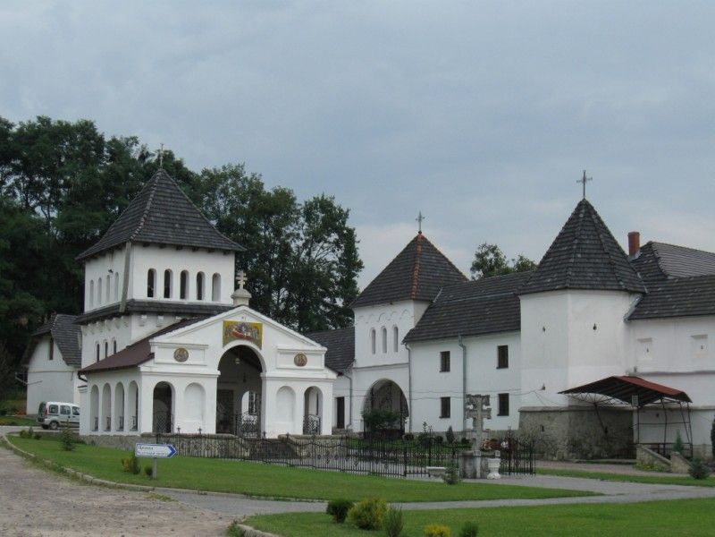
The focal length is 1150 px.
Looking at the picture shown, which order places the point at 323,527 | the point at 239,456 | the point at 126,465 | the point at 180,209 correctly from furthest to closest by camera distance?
the point at 180,209 → the point at 239,456 → the point at 126,465 → the point at 323,527

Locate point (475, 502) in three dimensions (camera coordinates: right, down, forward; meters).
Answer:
(2.54, 5.05, 24.89)

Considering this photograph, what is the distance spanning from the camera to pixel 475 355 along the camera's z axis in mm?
53969

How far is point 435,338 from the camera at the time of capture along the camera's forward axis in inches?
2211

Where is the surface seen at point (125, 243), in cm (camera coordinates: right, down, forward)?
(-1056, -112, 5247)

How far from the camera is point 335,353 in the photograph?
65.4 metres

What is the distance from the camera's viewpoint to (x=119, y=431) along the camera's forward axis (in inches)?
1881

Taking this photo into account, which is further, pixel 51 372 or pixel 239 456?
pixel 51 372

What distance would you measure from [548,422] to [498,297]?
10.2m

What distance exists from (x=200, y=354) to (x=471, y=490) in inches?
818

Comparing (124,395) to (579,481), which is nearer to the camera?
(579,481)

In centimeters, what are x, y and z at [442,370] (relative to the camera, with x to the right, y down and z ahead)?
(416, 498, 5612)

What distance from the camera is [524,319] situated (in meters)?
48.0

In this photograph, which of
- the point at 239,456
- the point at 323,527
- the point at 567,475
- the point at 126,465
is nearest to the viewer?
the point at 323,527

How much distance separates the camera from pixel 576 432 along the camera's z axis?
44625 millimetres

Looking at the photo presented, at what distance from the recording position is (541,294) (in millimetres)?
47031

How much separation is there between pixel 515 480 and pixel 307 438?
15827 millimetres

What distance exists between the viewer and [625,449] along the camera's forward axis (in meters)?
45.6

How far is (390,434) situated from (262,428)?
37.8 ft

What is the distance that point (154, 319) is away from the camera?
169 feet

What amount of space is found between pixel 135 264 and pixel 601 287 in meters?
20.6

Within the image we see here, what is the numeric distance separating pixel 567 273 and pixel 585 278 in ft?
2.42

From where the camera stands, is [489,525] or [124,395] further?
[124,395]
